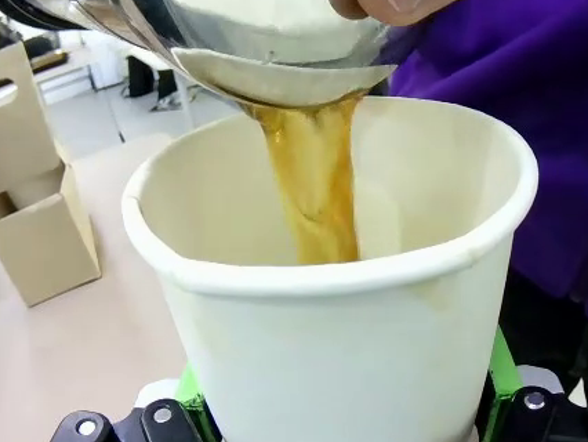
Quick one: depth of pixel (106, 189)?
64.0 centimetres
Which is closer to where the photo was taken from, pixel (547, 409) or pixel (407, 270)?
Pixel (407, 270)
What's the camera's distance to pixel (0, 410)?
31.6 centimetres
